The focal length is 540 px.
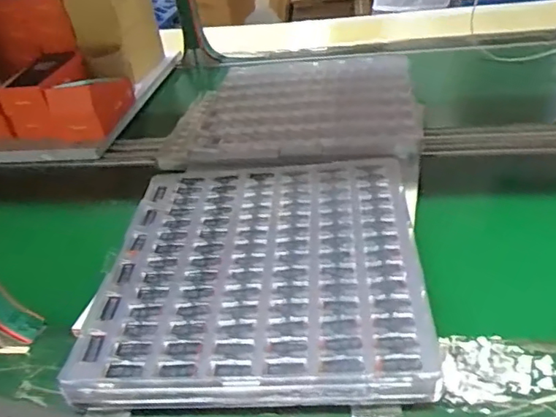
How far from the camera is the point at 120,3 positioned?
113.7 centimetres

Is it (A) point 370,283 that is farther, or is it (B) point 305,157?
(B) point 305,157

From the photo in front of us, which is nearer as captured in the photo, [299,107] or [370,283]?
[370,283]

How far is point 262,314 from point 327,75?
70.0cm

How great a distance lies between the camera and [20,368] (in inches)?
26.25

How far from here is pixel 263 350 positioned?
0.561 metres

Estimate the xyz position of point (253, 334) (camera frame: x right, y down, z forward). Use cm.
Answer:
(-2.7, 14.0, 59.3)

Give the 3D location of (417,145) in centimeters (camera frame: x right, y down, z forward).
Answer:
(23.1, -10.4, 88.5)

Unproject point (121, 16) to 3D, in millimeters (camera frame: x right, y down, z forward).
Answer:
(-340, -419, 1176)

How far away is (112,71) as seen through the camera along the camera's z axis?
4.153ft

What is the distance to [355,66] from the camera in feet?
3.821

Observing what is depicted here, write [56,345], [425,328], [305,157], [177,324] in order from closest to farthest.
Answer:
[425,328]
[177,324]
[56,345]
[305,157]

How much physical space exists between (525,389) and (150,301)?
429 millimetres

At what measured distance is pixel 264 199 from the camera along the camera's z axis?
801mm

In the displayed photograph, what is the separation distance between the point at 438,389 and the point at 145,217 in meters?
0.478

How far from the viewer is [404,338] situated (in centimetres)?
55.6

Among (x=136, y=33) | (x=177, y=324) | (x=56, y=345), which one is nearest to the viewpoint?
(x=177, y=324)

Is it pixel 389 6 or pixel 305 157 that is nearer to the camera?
pixel 305 157

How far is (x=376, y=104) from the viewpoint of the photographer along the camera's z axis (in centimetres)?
97.8

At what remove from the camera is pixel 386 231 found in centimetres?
70.1

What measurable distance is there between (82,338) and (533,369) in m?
0.495

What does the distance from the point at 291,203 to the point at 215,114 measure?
33.8 cm

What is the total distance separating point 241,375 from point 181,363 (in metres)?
0.066
